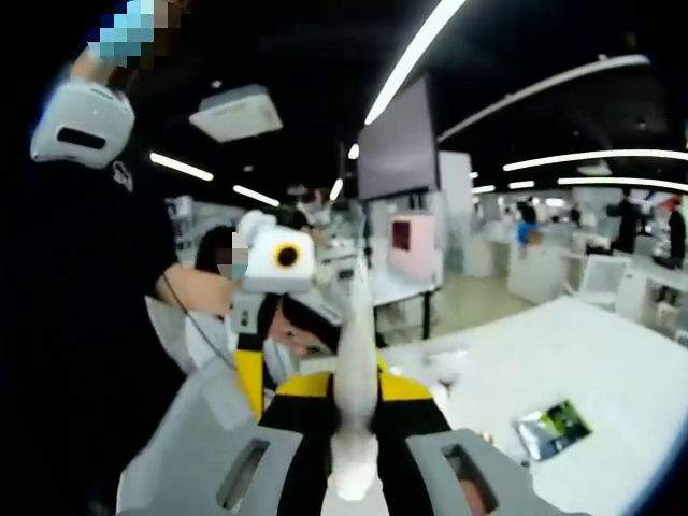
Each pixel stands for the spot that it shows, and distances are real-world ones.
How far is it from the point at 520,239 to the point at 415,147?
106.30 inches

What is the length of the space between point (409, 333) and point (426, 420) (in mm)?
2143

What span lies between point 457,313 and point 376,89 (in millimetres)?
2934

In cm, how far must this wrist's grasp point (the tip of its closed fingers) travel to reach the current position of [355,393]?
5.5

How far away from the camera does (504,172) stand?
4149mm

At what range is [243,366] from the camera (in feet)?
0.458

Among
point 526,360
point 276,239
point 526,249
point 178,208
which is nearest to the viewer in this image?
point 276,239

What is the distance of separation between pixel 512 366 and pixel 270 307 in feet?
1.850

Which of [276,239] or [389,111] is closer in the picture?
[276,239]

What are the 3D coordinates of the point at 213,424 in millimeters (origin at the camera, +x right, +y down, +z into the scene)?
(-209, 225, 223)

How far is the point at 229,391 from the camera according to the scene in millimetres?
283

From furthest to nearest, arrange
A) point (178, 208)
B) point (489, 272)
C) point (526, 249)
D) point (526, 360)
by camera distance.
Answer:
point (178, 208), point (489, 272), point (526, 249), point (526, 360)

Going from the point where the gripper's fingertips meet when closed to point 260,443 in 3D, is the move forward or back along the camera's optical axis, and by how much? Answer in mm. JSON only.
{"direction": "back", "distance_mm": 80}

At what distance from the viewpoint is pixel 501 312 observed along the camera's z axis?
7.458ft

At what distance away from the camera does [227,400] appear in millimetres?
269

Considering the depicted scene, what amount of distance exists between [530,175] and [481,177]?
4.089 feet

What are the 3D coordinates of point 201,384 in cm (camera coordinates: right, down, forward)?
(-23.6, 17.4, 25.1)

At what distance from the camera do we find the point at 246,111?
1.855m

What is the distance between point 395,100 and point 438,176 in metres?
0.386

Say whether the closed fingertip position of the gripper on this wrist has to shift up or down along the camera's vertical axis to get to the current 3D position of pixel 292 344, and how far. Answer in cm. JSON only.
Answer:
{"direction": "down", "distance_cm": 3.3}

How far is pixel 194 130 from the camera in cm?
230.5

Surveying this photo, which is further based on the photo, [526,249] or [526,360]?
[526,249]

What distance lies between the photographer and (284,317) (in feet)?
0.810

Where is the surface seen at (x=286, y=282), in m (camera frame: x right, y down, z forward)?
(-0.072, 0.014, 0.223)

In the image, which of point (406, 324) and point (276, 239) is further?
point (406, 324)

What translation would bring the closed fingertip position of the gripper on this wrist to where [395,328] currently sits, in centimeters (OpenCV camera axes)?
(35.7, 53.7, 206.7)

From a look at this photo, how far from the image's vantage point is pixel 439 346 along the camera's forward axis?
1.971 feet
